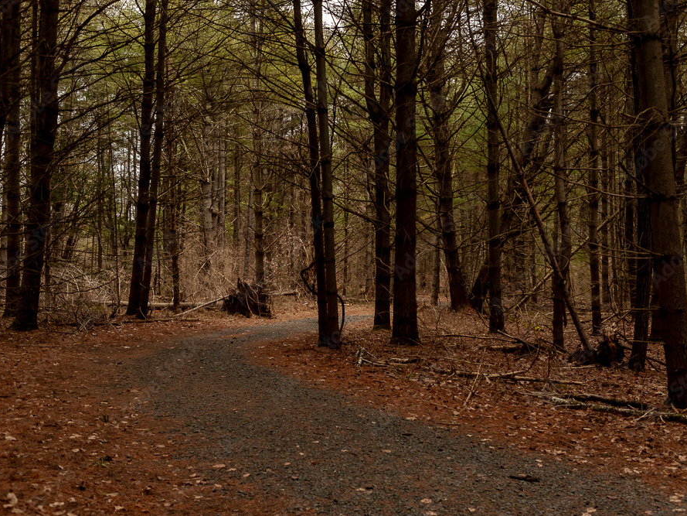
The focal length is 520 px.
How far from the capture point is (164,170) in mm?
18790

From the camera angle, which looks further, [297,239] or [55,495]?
[297,239]

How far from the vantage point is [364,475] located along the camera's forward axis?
4513mm

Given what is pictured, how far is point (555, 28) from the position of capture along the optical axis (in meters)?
9.18

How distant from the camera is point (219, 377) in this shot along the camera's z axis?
812cm

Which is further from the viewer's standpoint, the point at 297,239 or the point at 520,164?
the point at 297,239

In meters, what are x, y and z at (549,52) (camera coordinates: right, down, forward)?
(4.42, -4.40, 11.08)

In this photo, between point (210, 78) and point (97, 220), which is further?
point (210, 78)

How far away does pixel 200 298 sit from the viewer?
1888cm

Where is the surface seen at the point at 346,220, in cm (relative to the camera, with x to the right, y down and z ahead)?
(13, -156, 2189)

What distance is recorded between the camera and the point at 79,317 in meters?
12.8

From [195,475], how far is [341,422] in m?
1.94

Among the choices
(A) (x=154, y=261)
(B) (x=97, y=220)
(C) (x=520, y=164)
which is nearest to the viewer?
(C) (x=520, y=164)

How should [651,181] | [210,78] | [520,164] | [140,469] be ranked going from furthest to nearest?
[210,78] > [520,164] > [651,181] > [140,469]

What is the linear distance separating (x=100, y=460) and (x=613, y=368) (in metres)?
8.37

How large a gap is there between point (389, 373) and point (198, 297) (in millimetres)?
12148

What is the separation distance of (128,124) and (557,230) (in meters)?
18.9

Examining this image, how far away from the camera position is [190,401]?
675 cm

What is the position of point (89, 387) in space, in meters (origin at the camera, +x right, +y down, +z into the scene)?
(-3.48, 1.77, 7.19)

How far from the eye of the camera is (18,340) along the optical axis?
9.93 metres

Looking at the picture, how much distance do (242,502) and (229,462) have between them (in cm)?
81

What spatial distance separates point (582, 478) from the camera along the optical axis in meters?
4.51

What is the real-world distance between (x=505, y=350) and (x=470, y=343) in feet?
3.76
